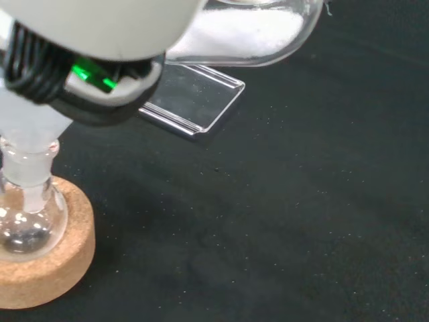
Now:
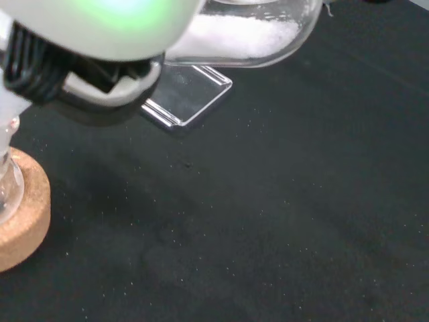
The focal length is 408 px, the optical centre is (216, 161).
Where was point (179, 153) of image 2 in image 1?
[207, 159]
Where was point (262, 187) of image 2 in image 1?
[293, 180]
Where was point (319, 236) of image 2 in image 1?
[359, 220]
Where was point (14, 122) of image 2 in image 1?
[53, 146]
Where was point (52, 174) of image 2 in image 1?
[90, 195]
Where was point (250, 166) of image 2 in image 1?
[277, 162]
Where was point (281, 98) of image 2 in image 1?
[295, 92]
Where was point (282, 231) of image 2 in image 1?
[322, 220]
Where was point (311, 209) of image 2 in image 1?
[346, 195]
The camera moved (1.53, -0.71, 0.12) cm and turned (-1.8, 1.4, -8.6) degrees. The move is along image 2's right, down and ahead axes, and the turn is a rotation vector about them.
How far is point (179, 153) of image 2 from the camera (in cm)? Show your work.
Same point in image 1: (207, 159)
Lens distortion: small
Corrected for the turn = (207, 159) rotated by (1.8, -1.4, 8.6) degrees = (198, 144)
Parallax in x = 198 - 179 = 19 px
Pixels from centre = 198 - 216 = -18 px
Depth = (focal length * move right - pixels from centre * move ahead) / parallax = (408 * 1.53 - (-18) * 0.12) / 19 = (624.24 - (-2.16)) / 19 = 626.4 / 19 = 33.0 cm
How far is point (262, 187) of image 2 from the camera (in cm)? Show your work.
Same point in image 1: (293, 180)
Lens distortion: small
Corrected for the turn = (293, 180) rotated by (1.8, -1.4, 8.6) degrees = (280, 178)
Parallax in x = 280 - 262 = 18 px
Pixels from centre = 280 - 216 = 64 px
Depth = (focal length * move right - pixels from centre * move ahead) / parallax = (408 * 1.53 - 64 * 0.12) / 18 = (624.24 - 7.68) / 18 = 616.56 / 18 = 34.3 cm
